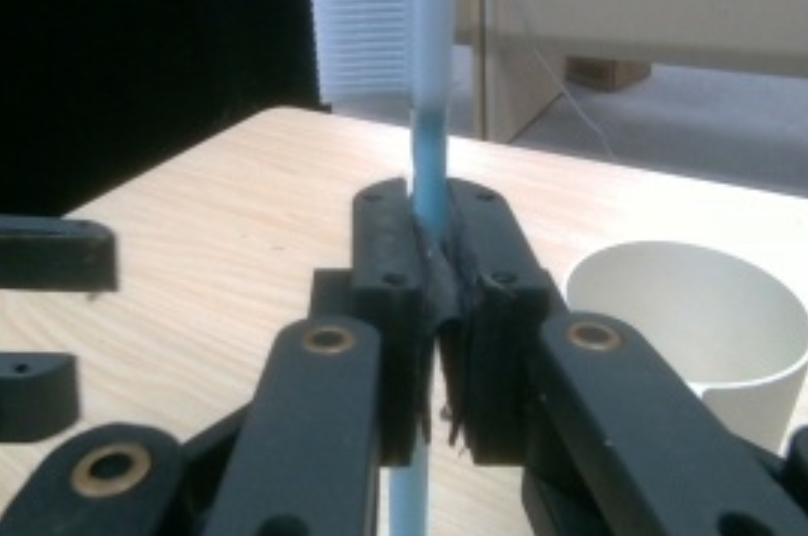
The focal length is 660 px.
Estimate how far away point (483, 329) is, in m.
0.075
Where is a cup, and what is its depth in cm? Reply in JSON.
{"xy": [722, 317], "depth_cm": 23.7}
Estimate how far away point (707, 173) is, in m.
1.725
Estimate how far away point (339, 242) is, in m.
0.438
